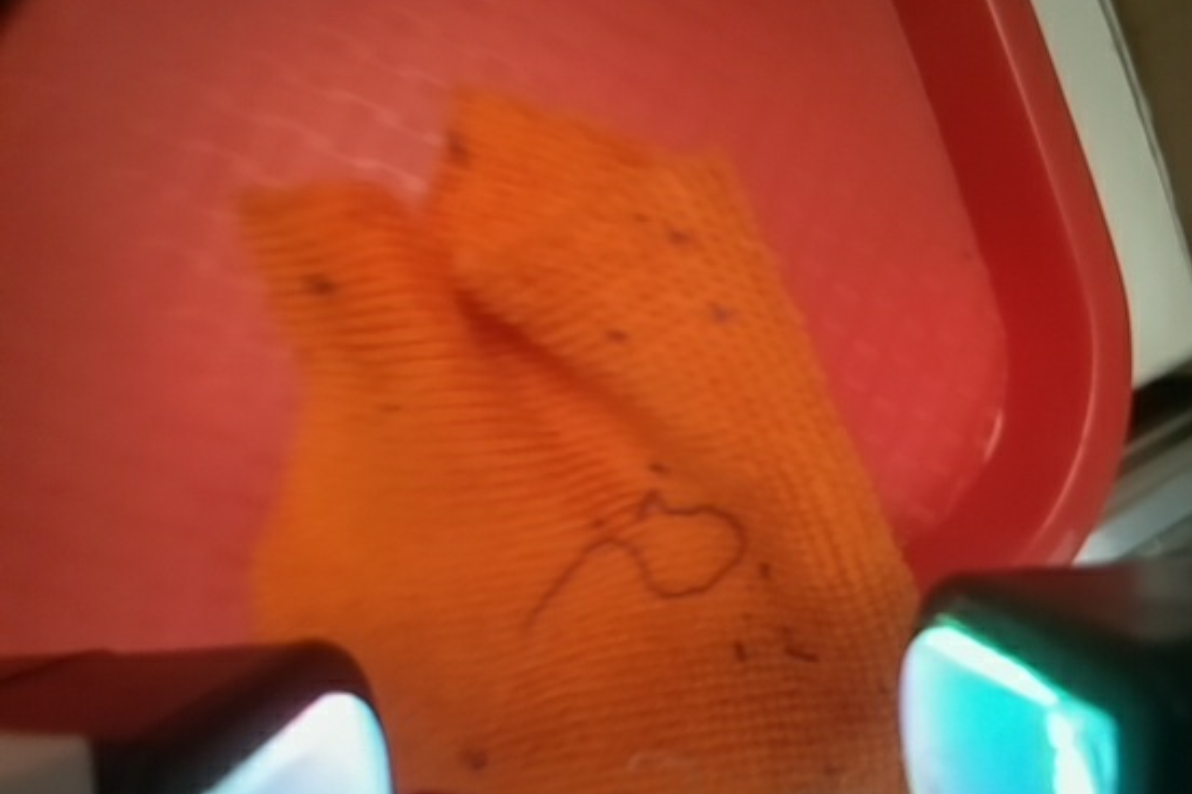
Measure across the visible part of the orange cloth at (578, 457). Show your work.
Actual size ≈ 7.8 cm
Edge pixels: (289, 467), (851, 449)
Apparent size = √((851 − 289)² + (467 − 449)²) = 562 px
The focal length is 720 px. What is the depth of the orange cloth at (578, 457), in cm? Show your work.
Depth = focal length × actual size / apparent size = 720 × 7.8 / 562 = 10.0 cm
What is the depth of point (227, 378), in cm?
10.9
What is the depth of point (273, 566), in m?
0.102
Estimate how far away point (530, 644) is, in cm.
9.9
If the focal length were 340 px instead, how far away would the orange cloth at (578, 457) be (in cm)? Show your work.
Depth = focal length × actual size / apparent size = 340 × 7.8 / 562 = 4.7 cm
